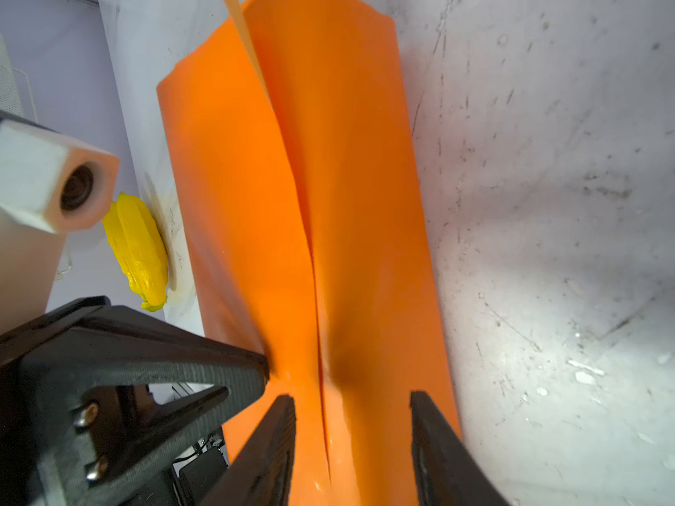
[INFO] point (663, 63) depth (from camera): 3.3 inches
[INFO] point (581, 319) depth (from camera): 4.3 inches
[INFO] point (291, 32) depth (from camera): 3.9 inches
